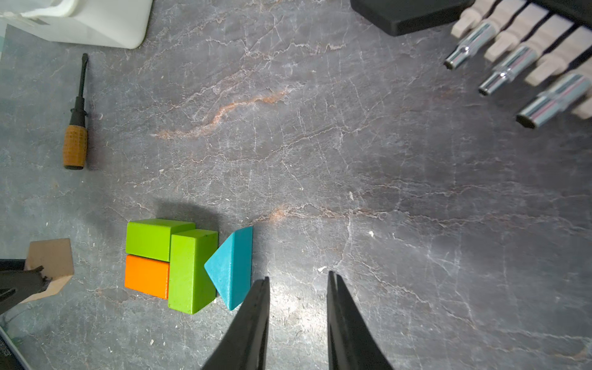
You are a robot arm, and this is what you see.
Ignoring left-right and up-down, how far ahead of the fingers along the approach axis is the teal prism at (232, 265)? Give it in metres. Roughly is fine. 0.06 m.
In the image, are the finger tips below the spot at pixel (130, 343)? No.
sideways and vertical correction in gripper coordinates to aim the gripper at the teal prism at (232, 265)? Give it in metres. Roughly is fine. 0.05 m to the left / 0.04 m down.
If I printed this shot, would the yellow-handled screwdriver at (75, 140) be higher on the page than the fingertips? Yes.
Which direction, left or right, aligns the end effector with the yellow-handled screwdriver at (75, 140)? Left.
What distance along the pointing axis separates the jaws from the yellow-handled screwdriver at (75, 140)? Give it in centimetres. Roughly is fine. 21 cm.
